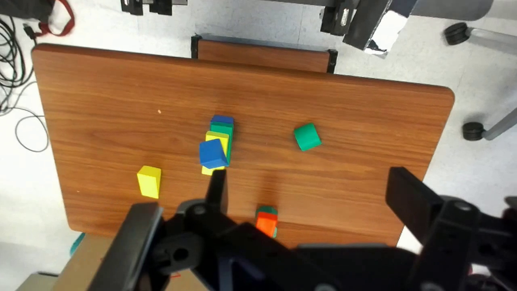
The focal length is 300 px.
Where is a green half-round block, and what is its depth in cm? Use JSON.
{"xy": [307, 138], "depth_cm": 41.9}
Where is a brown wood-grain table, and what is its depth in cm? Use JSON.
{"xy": [259, 157], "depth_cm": 46.2}
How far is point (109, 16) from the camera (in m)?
1.143
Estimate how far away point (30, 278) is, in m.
1.957
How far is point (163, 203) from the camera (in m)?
0.522
